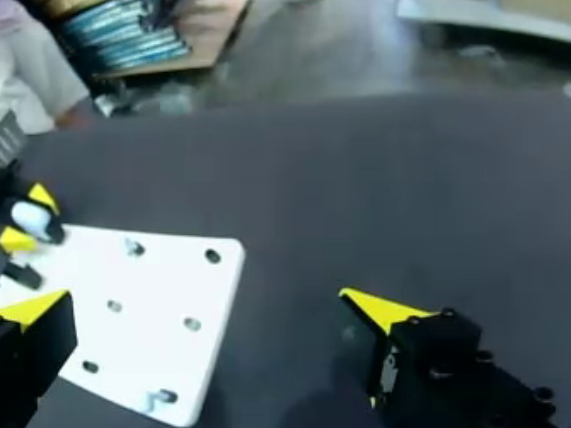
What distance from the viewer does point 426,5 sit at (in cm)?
131.3

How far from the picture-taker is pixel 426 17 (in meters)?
1.269

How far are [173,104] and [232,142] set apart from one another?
149.0cm

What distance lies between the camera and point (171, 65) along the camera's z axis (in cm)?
164.6

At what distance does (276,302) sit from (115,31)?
1.843 m

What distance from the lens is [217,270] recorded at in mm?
290

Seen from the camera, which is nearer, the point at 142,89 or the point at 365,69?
the point at 365,69

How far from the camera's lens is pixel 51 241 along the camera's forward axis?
34.1 cm

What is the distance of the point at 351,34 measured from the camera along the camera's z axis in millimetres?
1640

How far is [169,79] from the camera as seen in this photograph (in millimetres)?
1868

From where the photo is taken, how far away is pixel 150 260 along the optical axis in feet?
1.017

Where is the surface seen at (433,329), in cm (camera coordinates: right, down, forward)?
(3.6, 2.8, 7.8)

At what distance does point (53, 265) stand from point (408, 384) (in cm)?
38.1

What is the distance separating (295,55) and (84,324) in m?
1.658

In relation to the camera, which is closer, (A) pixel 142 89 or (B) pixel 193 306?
(B) pixel 193 306

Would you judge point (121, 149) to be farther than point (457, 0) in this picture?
No

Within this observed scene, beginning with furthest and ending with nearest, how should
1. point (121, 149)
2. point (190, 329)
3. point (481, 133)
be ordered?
point (121, 149)
point (481, 133)
point (190, 329)

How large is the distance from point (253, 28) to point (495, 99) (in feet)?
6.382

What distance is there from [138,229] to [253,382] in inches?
7.69

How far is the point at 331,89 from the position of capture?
4.751ft

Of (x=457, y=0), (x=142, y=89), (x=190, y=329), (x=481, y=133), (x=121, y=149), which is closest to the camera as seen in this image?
(x=190, y=329)

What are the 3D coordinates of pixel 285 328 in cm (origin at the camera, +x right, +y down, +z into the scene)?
(0.2, 8.4, 25.9)

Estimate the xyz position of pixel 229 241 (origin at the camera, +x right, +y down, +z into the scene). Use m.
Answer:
(-0.047, 0.023, 0.303)
